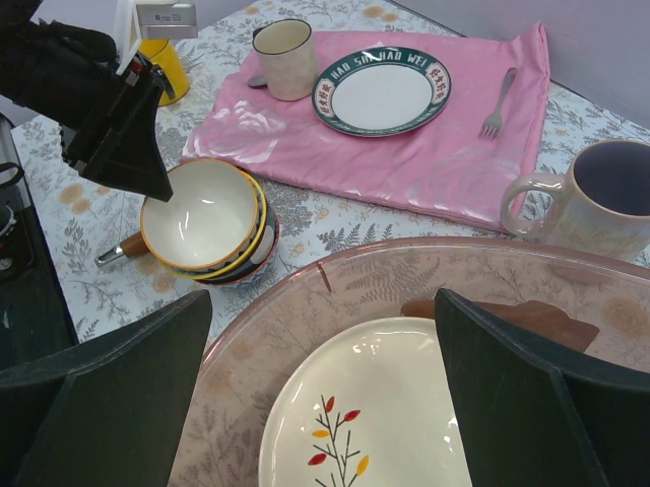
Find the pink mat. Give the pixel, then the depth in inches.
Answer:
[406, 163], 19.7in
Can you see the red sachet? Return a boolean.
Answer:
false
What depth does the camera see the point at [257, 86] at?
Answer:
approx. 25.4in
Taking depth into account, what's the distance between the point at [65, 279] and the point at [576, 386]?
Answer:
approx. 23.0in
